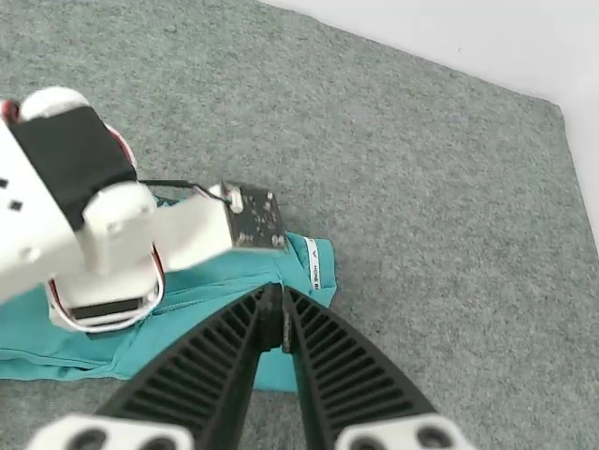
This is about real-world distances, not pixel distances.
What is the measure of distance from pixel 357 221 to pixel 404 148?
0.119m

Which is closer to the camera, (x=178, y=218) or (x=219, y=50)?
(x=178, y=218)

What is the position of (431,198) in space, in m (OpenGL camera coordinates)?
(0.132, 0.029, -0.459)

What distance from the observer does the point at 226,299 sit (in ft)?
1.048

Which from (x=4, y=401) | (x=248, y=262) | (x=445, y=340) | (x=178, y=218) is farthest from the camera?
(x=445, y=340)

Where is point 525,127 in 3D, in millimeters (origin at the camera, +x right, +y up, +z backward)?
(287, 130, -565)

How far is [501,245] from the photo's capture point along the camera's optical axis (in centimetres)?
46.7

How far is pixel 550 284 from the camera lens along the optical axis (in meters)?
0.468

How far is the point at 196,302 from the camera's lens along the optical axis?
31.2 cm

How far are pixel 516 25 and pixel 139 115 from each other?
0.448 m

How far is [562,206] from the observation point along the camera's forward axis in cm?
52.9

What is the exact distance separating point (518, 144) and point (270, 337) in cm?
52.4

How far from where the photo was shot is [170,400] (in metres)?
0.083

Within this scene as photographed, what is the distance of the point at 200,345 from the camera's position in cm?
10.2

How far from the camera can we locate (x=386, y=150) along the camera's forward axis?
18.21 inches

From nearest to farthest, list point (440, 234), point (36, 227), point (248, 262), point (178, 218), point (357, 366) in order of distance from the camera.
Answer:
1. point (357, 366)
2. point (36, 227)
3. point (178, 218)
4. point (248, 262)
5. point (440, 234)

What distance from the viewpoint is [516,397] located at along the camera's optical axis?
396 mm

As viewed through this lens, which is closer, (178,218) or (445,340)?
(178,218)

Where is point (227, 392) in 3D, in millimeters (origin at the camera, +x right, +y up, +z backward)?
(-17, -35, -89)

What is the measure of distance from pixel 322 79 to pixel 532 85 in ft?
1.055

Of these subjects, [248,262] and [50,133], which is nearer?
[50,133]

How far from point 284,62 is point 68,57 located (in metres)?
0.208

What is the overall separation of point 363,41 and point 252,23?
0.462 ft
